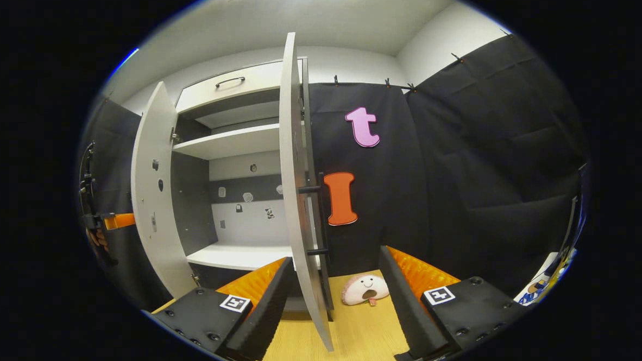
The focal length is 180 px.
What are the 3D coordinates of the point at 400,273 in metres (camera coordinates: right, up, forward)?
(0.052, -0.071, 0.092)

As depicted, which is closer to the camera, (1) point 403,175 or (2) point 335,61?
(1) point 403,175

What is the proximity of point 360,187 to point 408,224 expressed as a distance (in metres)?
0.406

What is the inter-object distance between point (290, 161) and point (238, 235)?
0.721 metres

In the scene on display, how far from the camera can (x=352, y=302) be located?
568 millimetres

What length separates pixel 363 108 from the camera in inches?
40.29

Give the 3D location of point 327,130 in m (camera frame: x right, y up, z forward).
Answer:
(0.035, 0.344, 1.007)

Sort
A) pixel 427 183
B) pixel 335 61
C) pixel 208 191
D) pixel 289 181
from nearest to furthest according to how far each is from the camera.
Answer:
pixel 289 181 < pixel 208 191 < pixel 427 183 < pixel 335 61

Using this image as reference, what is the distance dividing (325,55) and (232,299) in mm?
2646

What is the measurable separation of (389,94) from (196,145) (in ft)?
4.029

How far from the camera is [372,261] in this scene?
3.057 feet

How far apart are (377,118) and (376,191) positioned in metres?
0.543

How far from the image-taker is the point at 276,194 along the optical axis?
760 mm

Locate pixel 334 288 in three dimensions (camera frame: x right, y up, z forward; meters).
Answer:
(0.060, -0.642, 0.749)

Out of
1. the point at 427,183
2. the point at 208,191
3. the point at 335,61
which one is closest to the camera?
the point at 208,191

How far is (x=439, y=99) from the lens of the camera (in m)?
0.799

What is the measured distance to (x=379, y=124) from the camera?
3.345 feet

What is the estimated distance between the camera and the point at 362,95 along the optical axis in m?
1.049

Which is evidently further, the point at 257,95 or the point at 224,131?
the point at 224,131

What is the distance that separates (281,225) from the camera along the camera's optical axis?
747 mm

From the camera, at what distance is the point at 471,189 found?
2.141ft

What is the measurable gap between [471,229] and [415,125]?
0.838 m
